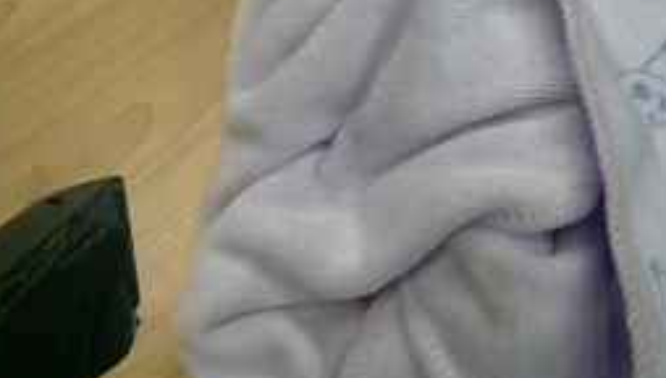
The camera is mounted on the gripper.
The crumpled towel at x=431, y=198 and pixel x=218, y=114: distance? Reply in plain English. The distance of the crumpled towel at x=431, y=198 from pixel x=218, y=114 is about 10.8 centimetres.
how about pixel x=596, y=166, is it farther than 27 centimetres from the camera
Reply YES or NO. NO
From where this photo was taken, how far away is the crumpled towel at x=431, y=198? Reply in plain English. The range from the camera to the crumpled towel at x=431, y=198 is 13.0 centimetres.
